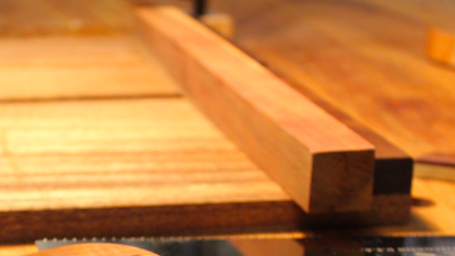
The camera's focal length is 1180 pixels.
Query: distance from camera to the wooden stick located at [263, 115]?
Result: I'd estimate 497 millimeters.
